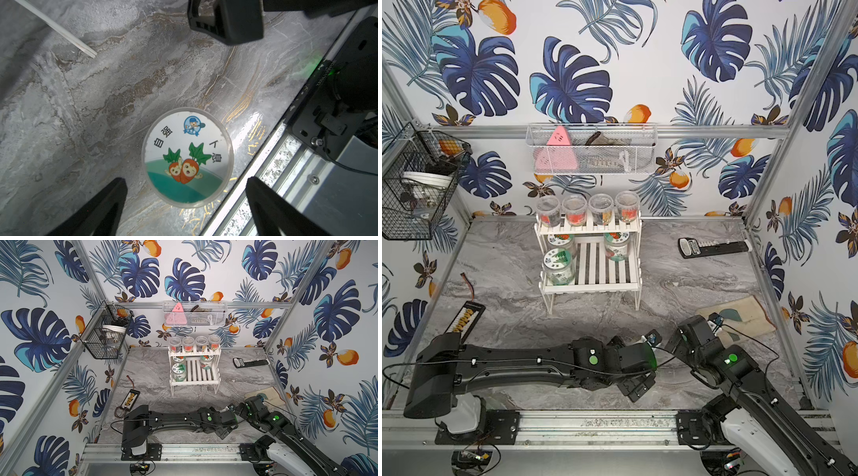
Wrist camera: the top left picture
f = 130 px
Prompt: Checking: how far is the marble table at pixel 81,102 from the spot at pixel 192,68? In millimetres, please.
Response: Approximately 189mm.

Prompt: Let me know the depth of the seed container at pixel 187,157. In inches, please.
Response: The seed container at pixel 187,157 sits about 4.6in away.

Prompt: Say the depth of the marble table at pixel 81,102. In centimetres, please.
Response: Around 21.7cm.

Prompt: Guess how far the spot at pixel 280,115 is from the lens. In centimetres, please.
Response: 19.7cm.

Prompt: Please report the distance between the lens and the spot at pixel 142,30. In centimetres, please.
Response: Around 21.9cm.

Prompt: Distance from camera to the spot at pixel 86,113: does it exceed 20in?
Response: nope

